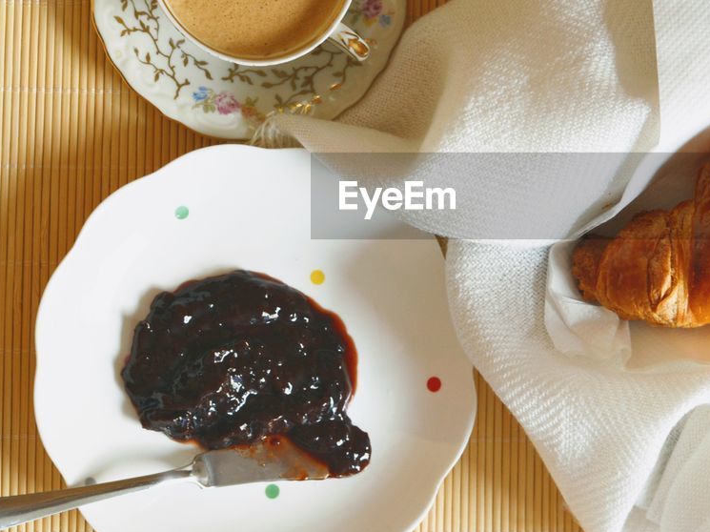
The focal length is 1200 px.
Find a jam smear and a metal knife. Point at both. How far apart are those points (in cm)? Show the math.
Jam smear: pixel (246, 370), depth: about 44.5 cm
Metal knife: pixel (80, 496), depth: about 44.1 cm
Gap across the image: about 7.5 cm
Depth gap = 44.5 - 44.1 = 0.4 cm
Total distance = sqrt(gap across the image^2 + depth gap^2) = sqrt(7.5^2 + 0.4^2) = 7.5 cm
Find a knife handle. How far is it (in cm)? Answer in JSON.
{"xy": [34, 505], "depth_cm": 43.9}
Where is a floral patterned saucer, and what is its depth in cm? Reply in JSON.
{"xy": [198, 70], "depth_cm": 46.1}
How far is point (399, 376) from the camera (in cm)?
47.2
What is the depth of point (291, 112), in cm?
46.2
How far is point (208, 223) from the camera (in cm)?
46.4
